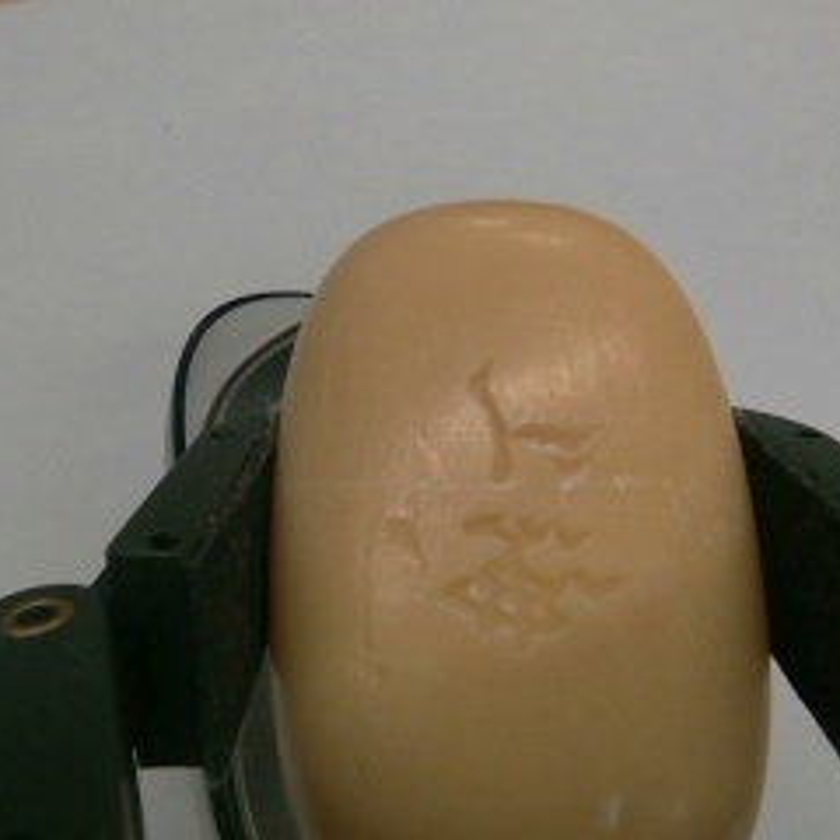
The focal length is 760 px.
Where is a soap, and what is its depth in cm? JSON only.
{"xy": [519, 642], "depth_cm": 7.4}
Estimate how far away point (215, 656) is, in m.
0.07
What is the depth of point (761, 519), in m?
0.09
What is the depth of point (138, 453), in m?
0.20
